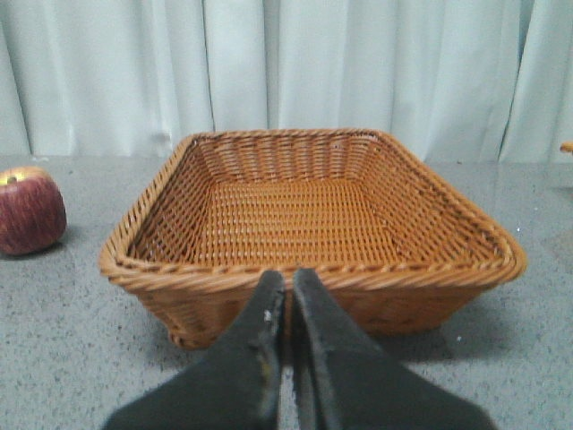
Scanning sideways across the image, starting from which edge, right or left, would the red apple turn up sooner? left
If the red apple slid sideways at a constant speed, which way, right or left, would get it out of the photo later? right
